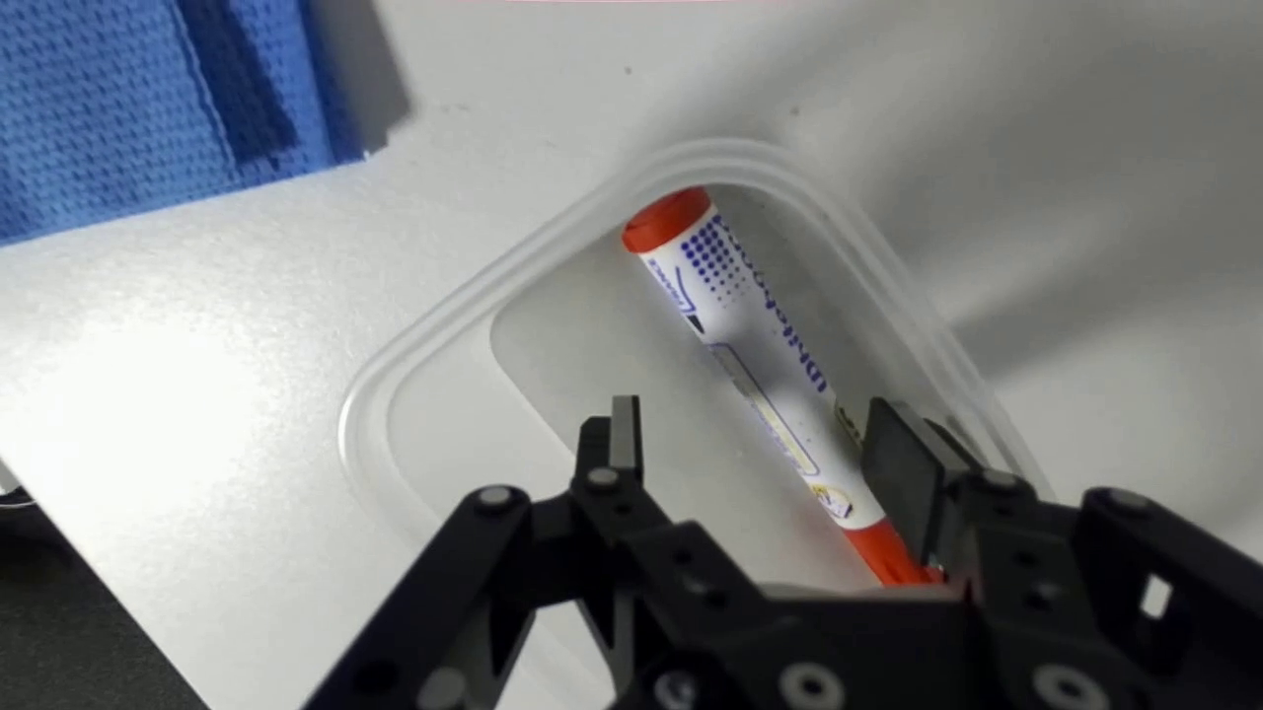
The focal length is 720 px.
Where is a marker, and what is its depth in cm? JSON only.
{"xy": [677, 235], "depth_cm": 16.5}
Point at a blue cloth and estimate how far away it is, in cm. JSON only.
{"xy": [173, 106], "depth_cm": 16.3}
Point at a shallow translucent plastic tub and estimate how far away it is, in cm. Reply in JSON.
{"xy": [558, 333], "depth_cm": 19.5}
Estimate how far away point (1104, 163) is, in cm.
16.7
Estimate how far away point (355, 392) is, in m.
0.21
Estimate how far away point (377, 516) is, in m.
0.23
